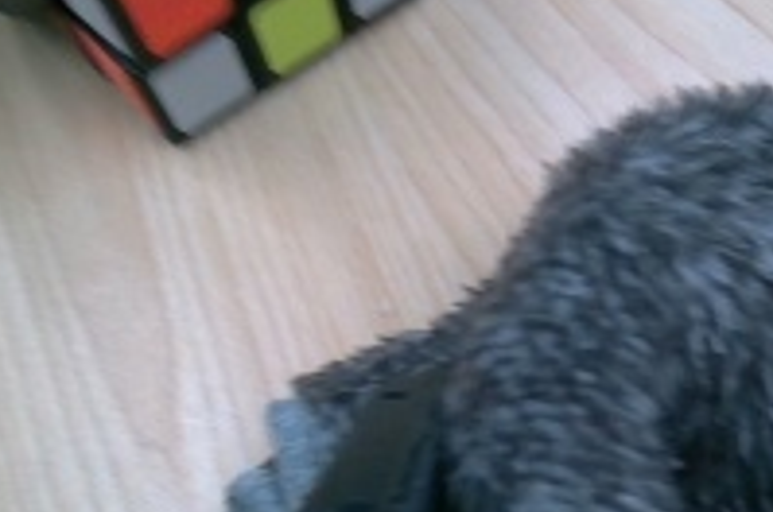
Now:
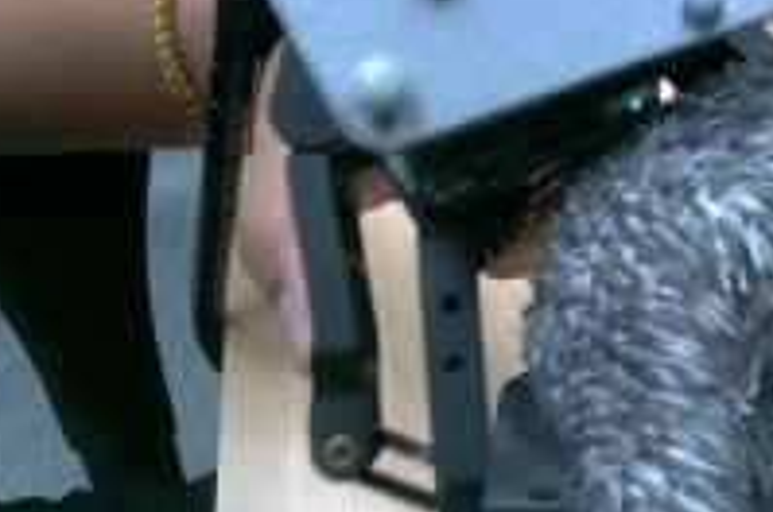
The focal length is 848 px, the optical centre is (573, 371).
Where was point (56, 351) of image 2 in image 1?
out of view
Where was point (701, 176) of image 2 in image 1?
moved
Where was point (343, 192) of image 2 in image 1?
out of view
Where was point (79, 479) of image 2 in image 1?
out of view
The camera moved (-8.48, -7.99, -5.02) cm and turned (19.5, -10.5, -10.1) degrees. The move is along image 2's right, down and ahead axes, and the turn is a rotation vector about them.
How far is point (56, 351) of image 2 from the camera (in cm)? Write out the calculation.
Match in image 1: out of view, so can't triangulate
Depth by eye ≈ 41.9 cm
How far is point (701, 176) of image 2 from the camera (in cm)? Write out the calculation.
Match in image 1: it moved, so can't triangulate
Depth by eye ≈ 9.0 cm
